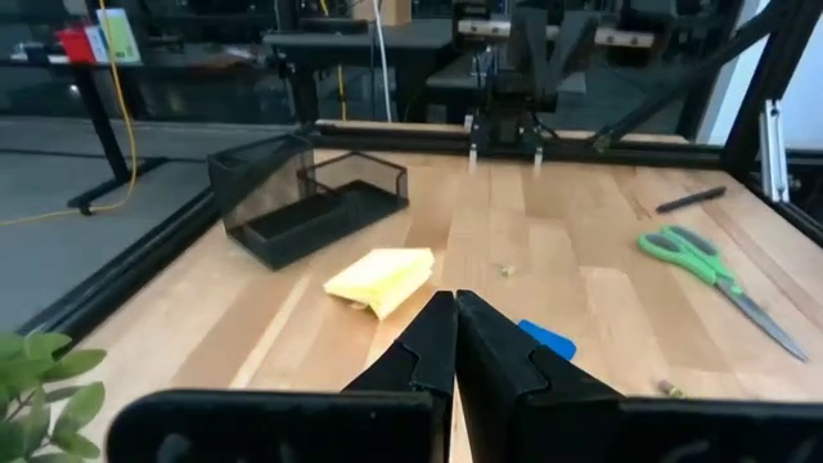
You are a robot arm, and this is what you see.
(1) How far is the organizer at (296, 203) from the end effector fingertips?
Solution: ~16.6 in
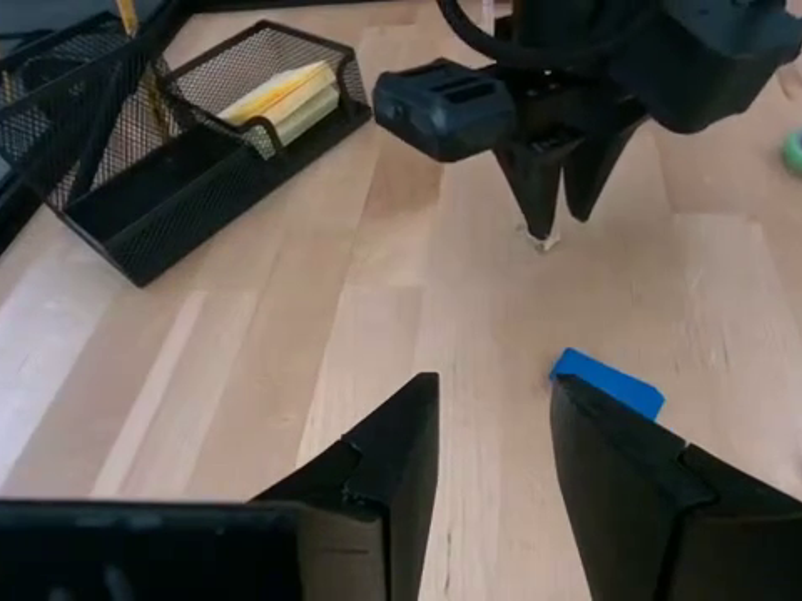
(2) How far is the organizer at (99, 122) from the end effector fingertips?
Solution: ~13.1 in
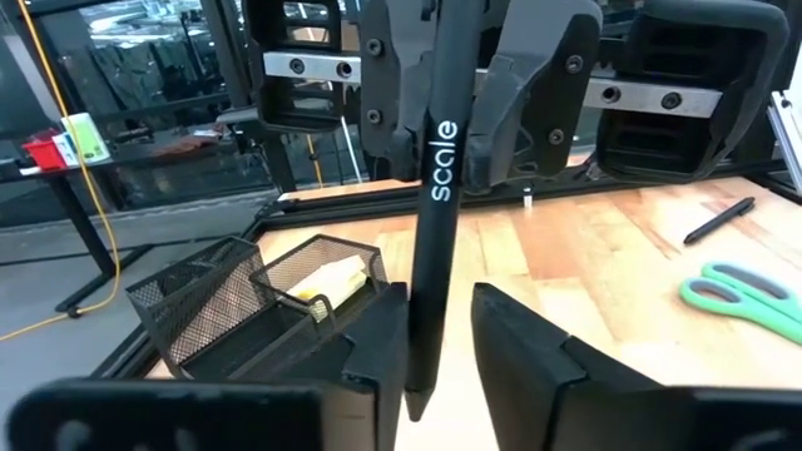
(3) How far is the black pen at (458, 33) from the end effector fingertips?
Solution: ~2.6 in
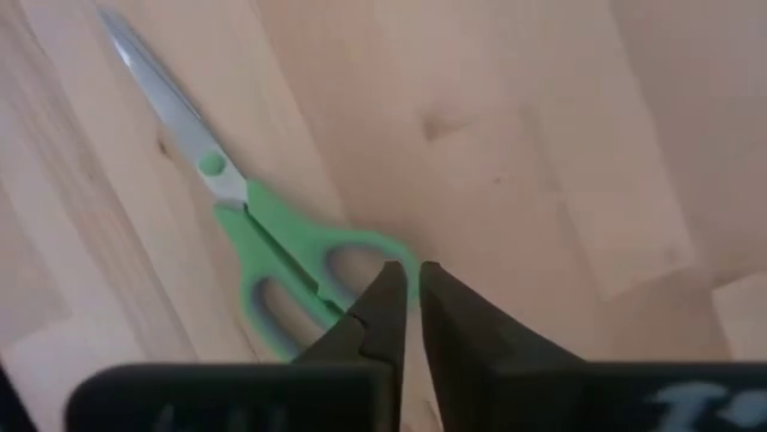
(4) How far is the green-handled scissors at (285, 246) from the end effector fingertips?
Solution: ~3.2 in
